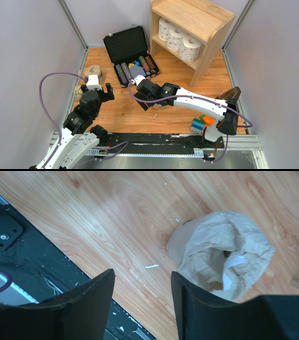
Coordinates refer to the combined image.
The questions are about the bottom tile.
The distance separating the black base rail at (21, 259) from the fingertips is 0.287 meters.
